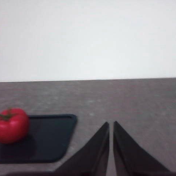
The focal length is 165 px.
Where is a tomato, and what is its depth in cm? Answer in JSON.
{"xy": [9, 125], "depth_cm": 35.5}
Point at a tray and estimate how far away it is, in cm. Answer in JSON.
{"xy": [48, 141], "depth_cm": 38.2}
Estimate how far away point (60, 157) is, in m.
0.34
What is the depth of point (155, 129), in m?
0.41
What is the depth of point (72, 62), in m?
0.70
